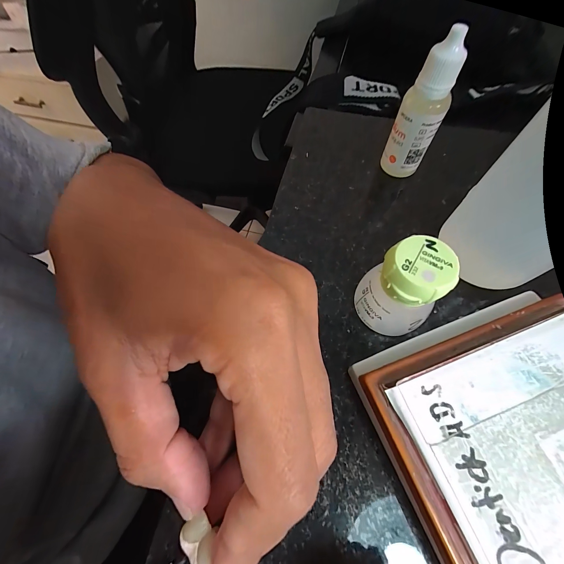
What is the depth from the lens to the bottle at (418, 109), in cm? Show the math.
Opposite edges: (467, 25), (388, 174)
Actual size across the view: about 9.1 cm
Apparent size = sqrt((467 - 388)^2 + (174 - 25)^2) = 169 px
Focal length: about 260 px
Depth = focal length * actual size / apparent size = 260 * 9.1 / 169 = 14.0 cm
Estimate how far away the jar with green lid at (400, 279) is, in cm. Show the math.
Opposite edges: (446, 244), (367, 327)
Actual size across the view: about 4.9 cm
Apparent size = sqrt((446 - 367)^2 + (327 - 244)^2) = 115 px
Depth = focal length * actual size / apparent size = 260 * 4.9 / 115 = 11.1 cm
